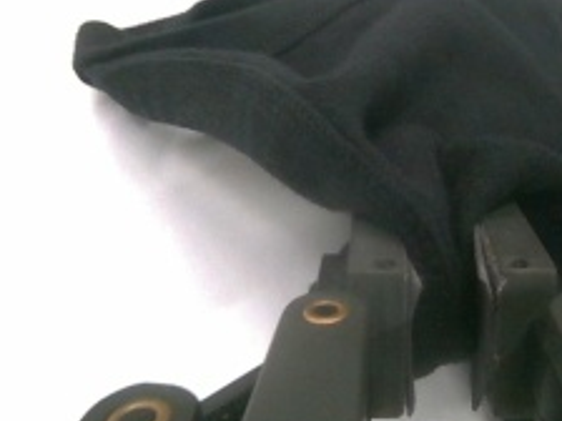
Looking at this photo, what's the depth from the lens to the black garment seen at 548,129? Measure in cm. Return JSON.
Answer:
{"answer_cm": 17.2}
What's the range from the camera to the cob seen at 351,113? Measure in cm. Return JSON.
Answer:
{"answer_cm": null}
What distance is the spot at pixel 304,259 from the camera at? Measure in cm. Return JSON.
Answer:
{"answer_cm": 17.5}
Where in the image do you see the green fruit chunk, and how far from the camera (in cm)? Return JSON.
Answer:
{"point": null, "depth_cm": null}
